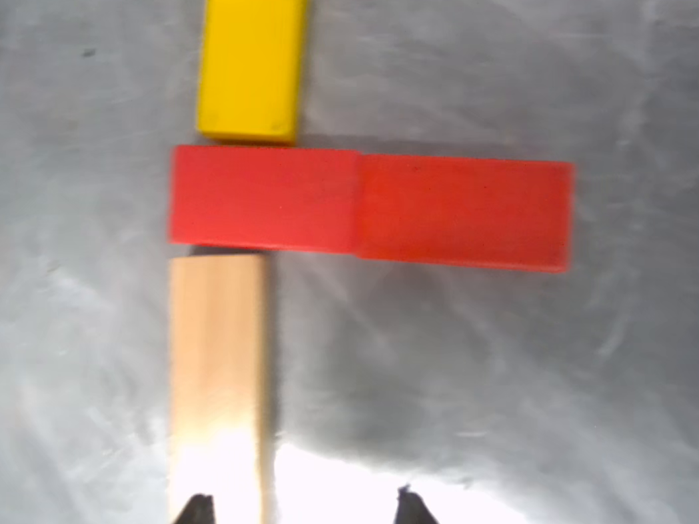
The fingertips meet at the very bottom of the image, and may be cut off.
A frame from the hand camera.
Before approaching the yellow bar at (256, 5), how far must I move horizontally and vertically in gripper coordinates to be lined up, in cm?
Go 1.0 centimeters left and 9.3 centimeters up.
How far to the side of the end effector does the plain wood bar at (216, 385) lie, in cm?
Estimate: 2.2 centimeters left.
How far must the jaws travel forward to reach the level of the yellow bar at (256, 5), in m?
Estimated 0.095 meters.
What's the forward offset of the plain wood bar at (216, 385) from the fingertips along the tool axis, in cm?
I'd say 4.7 centimeters.
